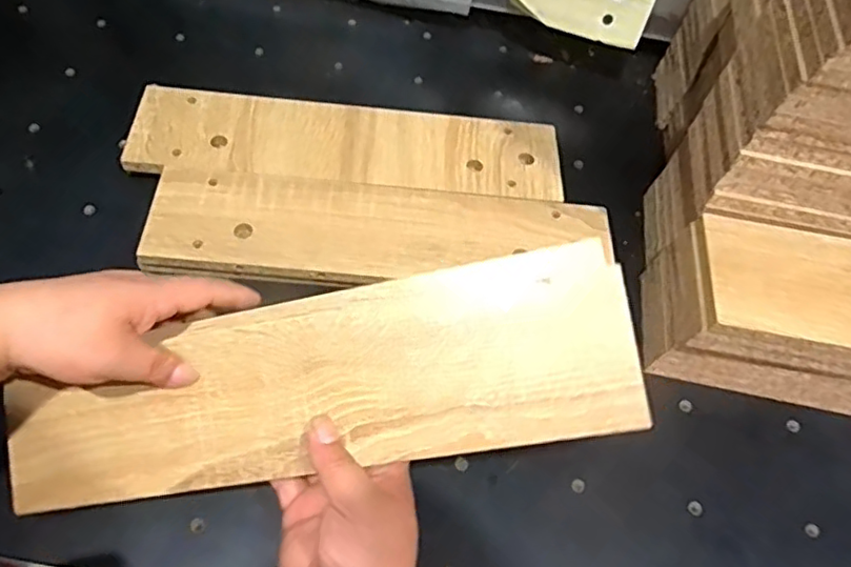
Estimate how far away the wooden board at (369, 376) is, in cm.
36.4
